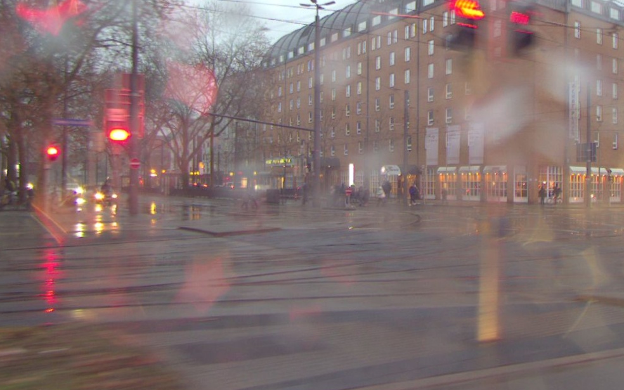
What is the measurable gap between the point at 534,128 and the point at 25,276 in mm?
57562

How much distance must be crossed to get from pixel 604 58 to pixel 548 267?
65.3 metres

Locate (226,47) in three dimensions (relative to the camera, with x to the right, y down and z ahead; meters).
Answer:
(-7.93, -13.33, 58.62)

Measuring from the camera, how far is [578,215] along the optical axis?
195 ft

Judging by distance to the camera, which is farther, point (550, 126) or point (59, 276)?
point (550, 126)

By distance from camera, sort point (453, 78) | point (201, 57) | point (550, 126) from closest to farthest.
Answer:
point (453, 78)
point (201, 57)
point (550, 126)

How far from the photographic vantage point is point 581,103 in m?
65.6

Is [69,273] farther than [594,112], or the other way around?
[594,112]

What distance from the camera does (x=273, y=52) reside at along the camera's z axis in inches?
2919

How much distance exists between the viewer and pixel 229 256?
13.3 metres

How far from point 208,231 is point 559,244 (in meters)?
10.2

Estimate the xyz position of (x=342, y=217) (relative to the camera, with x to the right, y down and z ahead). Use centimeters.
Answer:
(204, 137, 4093)

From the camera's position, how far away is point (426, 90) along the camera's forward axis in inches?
2965

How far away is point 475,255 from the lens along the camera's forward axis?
596cm

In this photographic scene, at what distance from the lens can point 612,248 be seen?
14940 millimetres

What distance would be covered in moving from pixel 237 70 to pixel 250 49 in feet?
12.0

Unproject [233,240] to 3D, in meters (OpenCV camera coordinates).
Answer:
(-2.03, 1.13, 16.50)

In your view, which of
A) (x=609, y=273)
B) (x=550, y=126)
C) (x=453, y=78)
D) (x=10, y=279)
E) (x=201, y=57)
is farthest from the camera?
(x=550, y=126)

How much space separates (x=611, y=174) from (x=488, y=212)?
71700 millimetres

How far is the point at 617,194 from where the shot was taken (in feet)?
231

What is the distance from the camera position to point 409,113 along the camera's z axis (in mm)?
78135

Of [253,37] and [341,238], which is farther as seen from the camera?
[253,37]

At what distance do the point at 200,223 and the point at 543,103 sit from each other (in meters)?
50.1
